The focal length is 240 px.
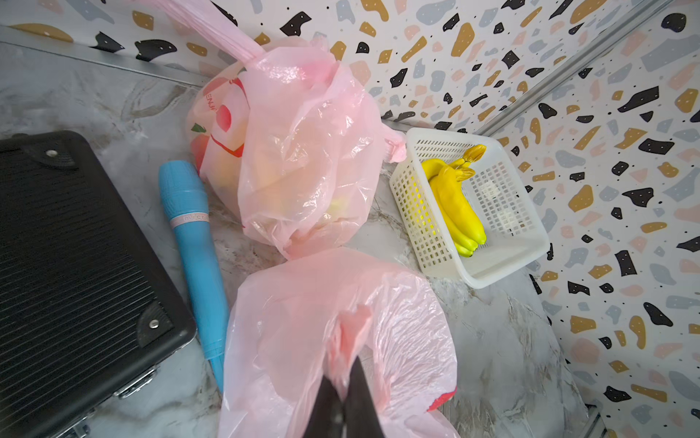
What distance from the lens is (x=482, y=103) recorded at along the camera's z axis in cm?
64.8

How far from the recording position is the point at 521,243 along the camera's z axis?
544mm

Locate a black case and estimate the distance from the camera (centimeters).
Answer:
(75, 265), 18.6 centimeters

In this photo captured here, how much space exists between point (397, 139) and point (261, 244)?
22.2 cm

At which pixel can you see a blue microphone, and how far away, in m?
(190, 227), 0.257 m

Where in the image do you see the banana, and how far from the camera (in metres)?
[454, 205], 0.419 metres

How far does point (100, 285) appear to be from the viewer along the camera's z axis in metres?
0.189

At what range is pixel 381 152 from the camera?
0.933ft

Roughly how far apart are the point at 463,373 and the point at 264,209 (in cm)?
42.5

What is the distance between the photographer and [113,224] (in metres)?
0.207

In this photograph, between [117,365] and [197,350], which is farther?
[197,350]

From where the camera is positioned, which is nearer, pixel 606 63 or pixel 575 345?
pixel 606 63

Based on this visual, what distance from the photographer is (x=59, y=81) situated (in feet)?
0.902

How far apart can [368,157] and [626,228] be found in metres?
0.667

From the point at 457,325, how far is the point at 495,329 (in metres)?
0.119

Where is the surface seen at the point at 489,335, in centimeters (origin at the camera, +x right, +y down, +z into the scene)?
(28.8, 20.1, 49.1)

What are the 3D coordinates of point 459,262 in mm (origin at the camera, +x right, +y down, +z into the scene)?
(164, 48, 353)

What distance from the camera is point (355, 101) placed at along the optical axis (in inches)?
9.96

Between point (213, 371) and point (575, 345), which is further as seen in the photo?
point (575, 345)

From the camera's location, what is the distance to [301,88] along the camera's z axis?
0.711 ft
